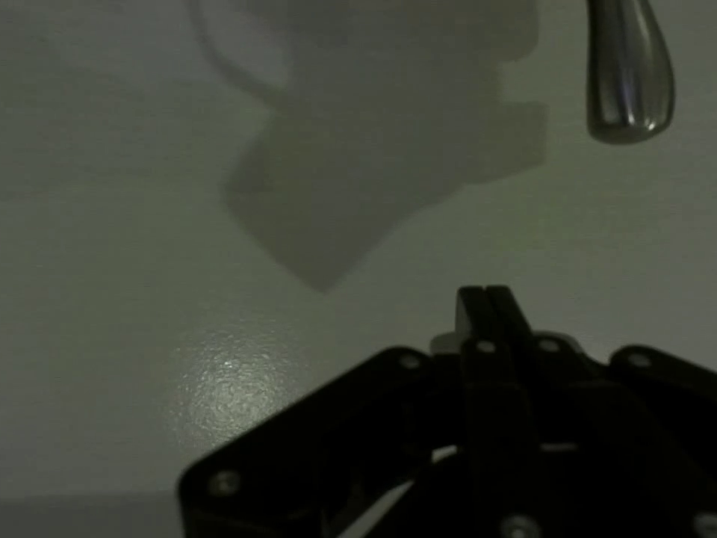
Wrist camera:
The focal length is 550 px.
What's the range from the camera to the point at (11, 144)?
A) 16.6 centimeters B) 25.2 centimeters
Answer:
B
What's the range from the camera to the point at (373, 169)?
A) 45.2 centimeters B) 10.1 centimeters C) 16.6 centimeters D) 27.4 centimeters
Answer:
D
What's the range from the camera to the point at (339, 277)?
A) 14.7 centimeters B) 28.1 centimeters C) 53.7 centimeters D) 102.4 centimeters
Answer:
B
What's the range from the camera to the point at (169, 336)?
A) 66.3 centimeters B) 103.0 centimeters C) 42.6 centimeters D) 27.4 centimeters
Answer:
D
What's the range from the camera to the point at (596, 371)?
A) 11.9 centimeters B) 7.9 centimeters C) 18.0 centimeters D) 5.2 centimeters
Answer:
A
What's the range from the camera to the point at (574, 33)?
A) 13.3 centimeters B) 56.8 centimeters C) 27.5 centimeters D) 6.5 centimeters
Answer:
C
